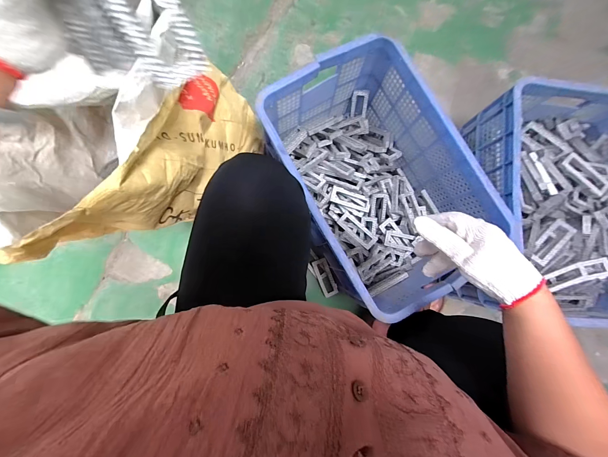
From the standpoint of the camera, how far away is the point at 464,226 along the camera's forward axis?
1.037 ft

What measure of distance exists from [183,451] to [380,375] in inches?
5.55

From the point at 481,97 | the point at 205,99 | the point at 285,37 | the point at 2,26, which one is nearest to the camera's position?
the point at 2,26

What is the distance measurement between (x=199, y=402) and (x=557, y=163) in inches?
32.82

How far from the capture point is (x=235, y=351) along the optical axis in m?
0.17

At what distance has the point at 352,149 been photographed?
714 millimetres

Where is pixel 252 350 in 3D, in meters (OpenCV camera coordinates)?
(-0.034, 0.081, 0.172)

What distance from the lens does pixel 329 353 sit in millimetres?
190

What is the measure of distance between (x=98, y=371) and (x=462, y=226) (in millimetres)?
363

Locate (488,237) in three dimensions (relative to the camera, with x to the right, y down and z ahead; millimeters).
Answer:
(215, 11, 301)

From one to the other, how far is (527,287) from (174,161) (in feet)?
1.50

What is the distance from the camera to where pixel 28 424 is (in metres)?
0.12

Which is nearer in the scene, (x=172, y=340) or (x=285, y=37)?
(x=172, y=340)

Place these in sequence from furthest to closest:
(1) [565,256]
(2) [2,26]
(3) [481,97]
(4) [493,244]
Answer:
1. (3) [481,97]
2. (1) [565,256]
3. (4) [493,244]
4. (2) [2,26]

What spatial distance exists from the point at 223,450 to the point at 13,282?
956 millimetres

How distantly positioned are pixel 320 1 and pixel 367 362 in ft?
3.52

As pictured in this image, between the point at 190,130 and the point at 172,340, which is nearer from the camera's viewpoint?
the point at 172,340

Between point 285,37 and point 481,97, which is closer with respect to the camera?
point 285,37

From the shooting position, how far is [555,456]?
0.23 m

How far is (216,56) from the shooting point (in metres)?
0.81

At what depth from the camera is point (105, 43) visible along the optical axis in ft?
0.60

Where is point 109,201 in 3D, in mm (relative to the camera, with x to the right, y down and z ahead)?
(-199, -28, 265)

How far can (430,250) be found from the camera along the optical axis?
0.37m
